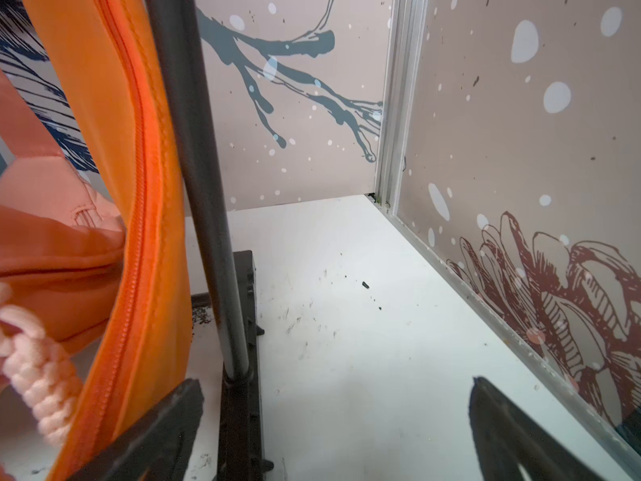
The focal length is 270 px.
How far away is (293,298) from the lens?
0.996 feet

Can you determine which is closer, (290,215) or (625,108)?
(625,108)

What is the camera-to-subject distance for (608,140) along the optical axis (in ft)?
0.63

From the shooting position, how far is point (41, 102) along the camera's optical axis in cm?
36.9

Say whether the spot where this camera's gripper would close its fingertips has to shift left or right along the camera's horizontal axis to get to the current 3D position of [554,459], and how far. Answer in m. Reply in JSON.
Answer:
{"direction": "right", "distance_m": 0.047}

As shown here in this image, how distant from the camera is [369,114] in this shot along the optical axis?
482 mm

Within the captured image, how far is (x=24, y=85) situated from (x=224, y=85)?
0.24 meters

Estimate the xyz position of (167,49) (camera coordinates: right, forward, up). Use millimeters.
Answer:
(-55, 99, 64)

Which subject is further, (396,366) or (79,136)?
(79,136)

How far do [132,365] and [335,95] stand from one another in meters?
0.46

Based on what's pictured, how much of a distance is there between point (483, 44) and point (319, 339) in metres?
0.34

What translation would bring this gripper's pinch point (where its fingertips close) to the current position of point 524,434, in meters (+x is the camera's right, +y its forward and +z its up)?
(0.046, -0.030, 0.004)

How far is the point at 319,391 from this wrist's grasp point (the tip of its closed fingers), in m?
0.14

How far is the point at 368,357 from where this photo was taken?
0.801 ft

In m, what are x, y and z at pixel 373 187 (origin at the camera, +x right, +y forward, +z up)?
(0.112, 0.560, 0.104)

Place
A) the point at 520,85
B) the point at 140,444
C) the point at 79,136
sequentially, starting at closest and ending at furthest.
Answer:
1. the point at 140,444
2. the point at 520,85
3. the point at 79,136

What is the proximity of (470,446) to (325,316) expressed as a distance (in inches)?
5.96

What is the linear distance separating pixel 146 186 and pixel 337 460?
192 mm

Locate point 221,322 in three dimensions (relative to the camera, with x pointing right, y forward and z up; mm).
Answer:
(-61, 171, -47)

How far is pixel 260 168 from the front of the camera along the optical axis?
0.48 m

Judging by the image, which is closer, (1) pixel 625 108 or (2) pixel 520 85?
(1) pixel 625 108

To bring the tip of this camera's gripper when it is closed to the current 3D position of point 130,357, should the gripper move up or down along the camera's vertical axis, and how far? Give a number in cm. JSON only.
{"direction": "up", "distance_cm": 1.8}

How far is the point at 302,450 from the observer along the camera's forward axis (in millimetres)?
189

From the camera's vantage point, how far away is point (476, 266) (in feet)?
1.16

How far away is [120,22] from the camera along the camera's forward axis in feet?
0.32

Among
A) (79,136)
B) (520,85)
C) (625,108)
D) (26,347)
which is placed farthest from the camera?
(79,136)

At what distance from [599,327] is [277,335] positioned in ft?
0.95
